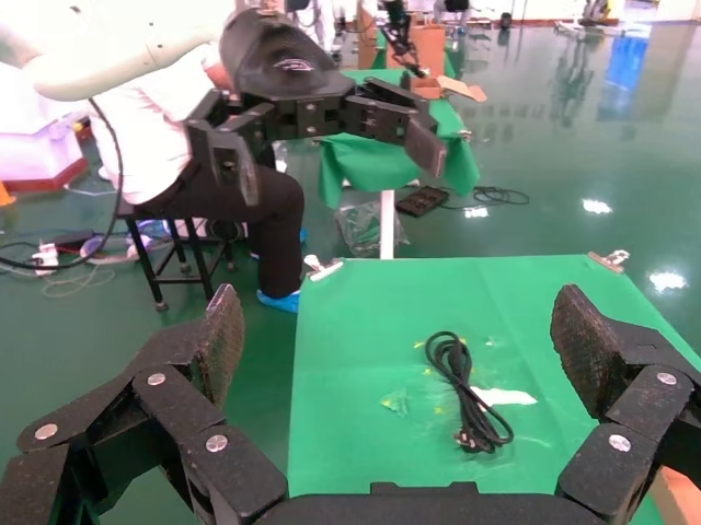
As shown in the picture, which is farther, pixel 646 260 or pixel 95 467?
pixel 646 260

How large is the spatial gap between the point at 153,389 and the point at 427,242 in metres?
2.611

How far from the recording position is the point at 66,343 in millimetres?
2052

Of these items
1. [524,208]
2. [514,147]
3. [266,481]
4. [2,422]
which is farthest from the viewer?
[514,147]

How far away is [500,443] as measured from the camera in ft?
1.909

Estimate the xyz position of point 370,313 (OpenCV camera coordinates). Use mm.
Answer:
(35, 86, 805)

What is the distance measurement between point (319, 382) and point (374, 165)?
1.409 metres

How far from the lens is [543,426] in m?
0.609

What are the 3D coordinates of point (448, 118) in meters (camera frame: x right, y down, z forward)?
(0.432, -0.632, 2.088)

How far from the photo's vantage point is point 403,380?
681mm

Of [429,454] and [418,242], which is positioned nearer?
[429,454]

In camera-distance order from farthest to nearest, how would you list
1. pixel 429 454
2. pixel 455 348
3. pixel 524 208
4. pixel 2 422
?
pixel 524 208
pixel 2 422
pixel 455 348
pixel 429 454

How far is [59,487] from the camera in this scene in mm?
75

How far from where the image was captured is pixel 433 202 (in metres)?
3.028

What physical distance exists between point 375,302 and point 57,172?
124.24 inches

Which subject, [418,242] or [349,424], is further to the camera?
[418,242]

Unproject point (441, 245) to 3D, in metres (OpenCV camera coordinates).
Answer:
(0.507, -0.093, 2.631)

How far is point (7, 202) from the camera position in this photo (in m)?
3.111

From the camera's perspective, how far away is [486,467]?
0.562 m

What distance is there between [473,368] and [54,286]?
2371mm

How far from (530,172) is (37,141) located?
3262 mm

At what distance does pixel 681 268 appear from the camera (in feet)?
7.771

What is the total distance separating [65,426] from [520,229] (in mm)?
2868
